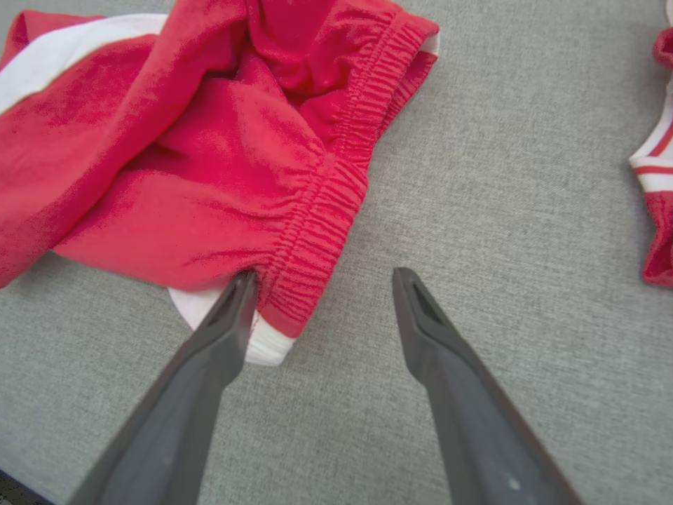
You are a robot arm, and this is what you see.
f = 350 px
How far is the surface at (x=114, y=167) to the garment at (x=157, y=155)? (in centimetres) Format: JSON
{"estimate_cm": 1.9}
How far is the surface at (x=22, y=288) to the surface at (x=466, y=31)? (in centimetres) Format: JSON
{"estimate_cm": 28.1}
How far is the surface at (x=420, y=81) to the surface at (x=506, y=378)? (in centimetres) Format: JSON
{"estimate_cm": 14.1}
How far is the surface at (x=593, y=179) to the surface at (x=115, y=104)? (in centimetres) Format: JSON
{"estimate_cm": 21.6}
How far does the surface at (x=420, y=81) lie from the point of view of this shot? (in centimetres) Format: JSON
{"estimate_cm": 17.5}
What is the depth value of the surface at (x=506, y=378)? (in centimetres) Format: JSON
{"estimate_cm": 13.6}
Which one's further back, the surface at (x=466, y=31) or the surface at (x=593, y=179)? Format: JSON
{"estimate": "surface at (x=466, y=31)"}
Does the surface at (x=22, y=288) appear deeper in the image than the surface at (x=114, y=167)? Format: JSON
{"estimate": true}
